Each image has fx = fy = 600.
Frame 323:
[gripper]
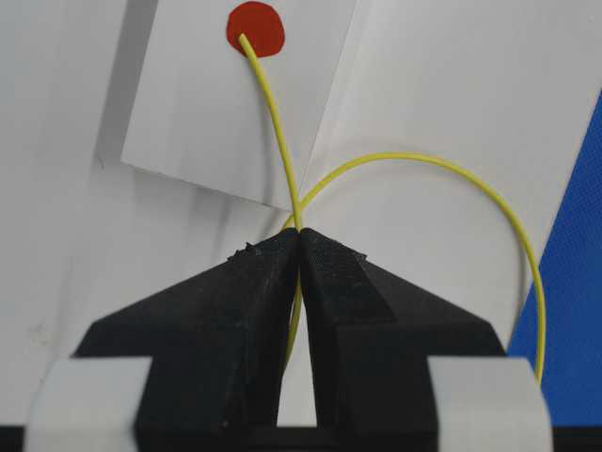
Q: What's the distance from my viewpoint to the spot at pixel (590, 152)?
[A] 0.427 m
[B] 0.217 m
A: [B]
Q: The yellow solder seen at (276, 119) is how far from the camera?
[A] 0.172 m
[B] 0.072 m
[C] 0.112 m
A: [A]
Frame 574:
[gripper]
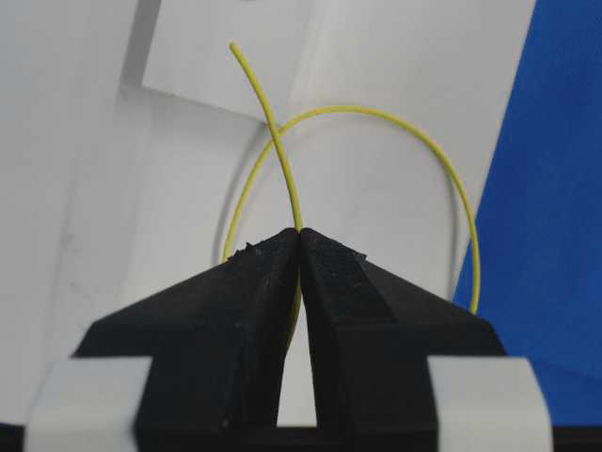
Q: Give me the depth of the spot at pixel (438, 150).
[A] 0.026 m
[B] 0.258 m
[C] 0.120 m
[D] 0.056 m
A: [B]
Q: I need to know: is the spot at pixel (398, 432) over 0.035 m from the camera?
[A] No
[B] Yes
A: [B]
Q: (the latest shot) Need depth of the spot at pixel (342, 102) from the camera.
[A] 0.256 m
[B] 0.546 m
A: [A]
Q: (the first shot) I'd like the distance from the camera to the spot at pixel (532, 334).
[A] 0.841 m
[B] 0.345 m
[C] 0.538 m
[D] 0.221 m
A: [D]
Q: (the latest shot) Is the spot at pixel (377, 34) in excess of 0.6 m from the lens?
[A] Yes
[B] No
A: [B]
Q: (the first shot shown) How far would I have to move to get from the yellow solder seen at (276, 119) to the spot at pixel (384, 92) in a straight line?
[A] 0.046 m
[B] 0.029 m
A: [A]
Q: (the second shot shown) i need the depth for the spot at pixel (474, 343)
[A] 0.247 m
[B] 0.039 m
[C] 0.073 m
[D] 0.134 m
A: [C]
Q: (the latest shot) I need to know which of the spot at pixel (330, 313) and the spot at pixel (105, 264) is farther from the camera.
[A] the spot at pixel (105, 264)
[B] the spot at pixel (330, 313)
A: [A]
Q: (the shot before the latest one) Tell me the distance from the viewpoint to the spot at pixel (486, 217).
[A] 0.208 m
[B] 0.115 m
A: [A]
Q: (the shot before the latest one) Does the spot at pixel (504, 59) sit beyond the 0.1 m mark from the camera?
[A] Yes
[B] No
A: [A]
